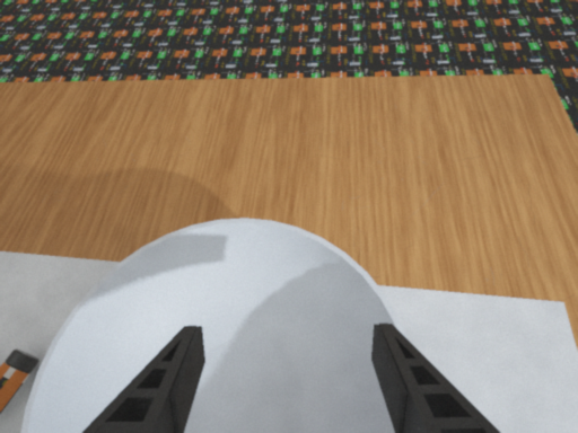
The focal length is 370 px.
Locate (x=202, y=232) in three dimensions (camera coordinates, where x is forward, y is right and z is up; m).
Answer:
(0.213, -0.050, -0.009)

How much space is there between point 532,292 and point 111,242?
0.976 feet

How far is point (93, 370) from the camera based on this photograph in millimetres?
196

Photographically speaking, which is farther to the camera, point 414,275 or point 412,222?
point 412,222

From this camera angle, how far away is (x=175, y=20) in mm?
1823

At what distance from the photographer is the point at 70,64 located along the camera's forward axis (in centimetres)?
168.5

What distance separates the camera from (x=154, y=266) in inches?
8.44

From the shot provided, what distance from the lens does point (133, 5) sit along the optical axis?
1942 millimetres

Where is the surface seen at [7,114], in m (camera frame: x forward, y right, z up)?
(0.377, -0.289, 0.105)

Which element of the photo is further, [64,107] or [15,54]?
[15,54]

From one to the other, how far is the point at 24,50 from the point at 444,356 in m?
2.269

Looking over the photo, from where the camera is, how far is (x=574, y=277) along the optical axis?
239 millimetres

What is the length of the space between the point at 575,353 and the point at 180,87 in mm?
388

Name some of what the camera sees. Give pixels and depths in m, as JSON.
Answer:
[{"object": "bowl", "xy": [255, 327], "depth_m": 0.232}]

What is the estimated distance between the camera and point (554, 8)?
1629 millimetres

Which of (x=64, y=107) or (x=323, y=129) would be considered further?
(x=64, y=107)

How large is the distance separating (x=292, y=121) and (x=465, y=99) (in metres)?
0.159

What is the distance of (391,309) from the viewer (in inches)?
6.93
